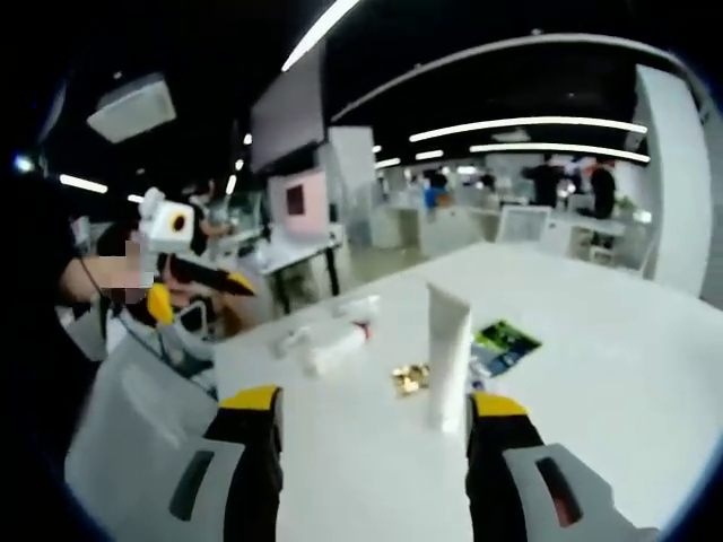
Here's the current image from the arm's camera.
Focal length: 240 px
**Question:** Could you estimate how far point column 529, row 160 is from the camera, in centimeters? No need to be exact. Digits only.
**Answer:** 332

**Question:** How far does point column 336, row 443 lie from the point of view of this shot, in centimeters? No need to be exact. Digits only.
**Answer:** 25

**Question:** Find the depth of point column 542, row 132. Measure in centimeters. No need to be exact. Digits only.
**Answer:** 290

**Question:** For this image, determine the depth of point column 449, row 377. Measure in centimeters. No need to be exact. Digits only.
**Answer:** 22

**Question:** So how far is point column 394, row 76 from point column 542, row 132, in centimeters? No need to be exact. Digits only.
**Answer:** 278

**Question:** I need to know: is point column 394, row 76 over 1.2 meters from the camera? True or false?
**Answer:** True

